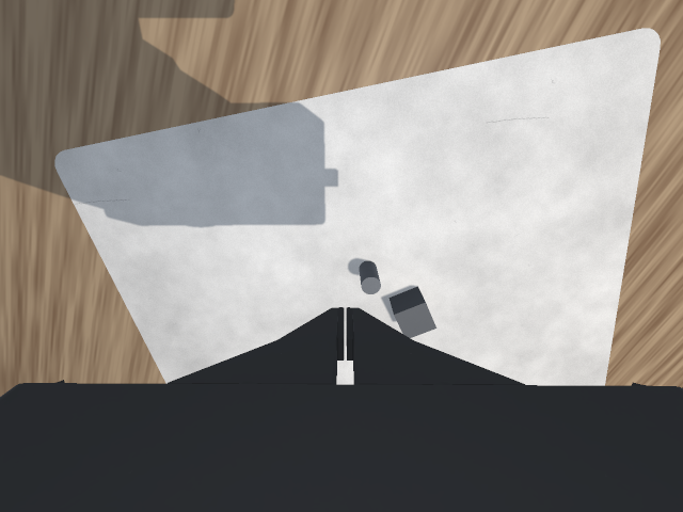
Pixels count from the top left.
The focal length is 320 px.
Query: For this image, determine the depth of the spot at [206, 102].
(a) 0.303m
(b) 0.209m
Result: b
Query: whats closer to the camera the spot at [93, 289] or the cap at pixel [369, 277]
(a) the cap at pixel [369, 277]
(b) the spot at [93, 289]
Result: a
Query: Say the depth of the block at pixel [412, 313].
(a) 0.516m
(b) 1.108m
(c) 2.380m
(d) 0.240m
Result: d
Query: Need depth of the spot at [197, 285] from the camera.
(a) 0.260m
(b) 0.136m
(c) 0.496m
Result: a
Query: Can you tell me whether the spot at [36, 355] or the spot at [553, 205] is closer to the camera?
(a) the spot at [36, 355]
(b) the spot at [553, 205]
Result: b
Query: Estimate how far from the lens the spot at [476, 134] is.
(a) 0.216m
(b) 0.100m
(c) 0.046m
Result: a
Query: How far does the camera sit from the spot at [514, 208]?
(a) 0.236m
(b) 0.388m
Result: a
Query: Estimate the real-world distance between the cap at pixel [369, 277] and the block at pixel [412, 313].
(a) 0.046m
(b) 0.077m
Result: a
